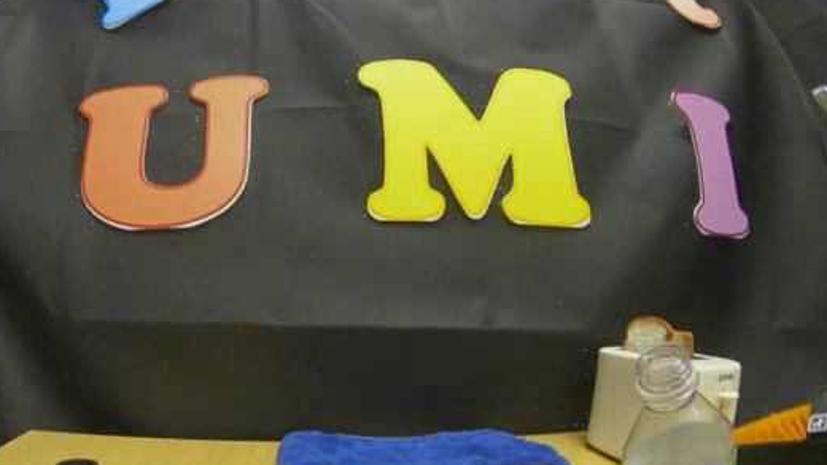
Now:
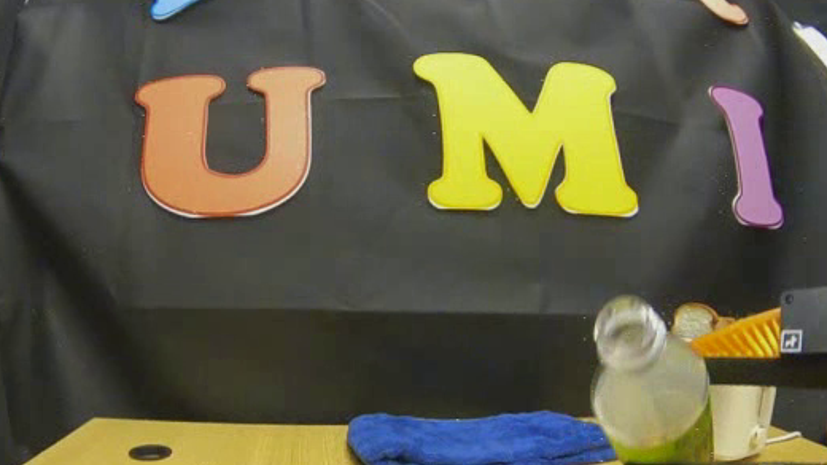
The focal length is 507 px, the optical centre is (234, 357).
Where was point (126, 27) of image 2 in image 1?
[77, 36]
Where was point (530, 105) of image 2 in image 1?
[478, 113]
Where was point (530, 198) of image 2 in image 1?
[474, 208]
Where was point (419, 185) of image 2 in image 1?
[359, 196]
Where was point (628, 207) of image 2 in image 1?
[580, 218]
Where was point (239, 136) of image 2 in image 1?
[179, 146]
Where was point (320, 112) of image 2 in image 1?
[261, 122]
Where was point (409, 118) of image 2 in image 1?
[352, 128]
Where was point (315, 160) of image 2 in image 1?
[254, 170]
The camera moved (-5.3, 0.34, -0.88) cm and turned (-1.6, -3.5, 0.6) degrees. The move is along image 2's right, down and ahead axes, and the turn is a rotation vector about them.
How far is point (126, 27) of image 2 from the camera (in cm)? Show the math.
Match in image 1: (77, 36)
Lens distortion: too large to triangulate
Depth by eye ≈ 75.7 cm
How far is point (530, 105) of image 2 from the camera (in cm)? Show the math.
Match in image 1: (478, 113)
Lens distortion: too large to triangulate
Depth by eye ≈ 58.3 cm
